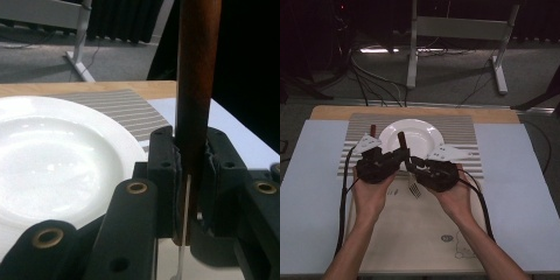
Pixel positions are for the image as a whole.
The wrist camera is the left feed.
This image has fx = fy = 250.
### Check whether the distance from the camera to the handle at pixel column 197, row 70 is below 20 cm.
Yes

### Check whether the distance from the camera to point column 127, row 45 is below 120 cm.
No

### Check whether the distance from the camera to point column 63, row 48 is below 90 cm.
No

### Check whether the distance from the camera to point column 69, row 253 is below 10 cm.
Yes

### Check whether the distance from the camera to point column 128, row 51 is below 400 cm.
Yes

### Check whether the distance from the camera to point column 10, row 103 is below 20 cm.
No

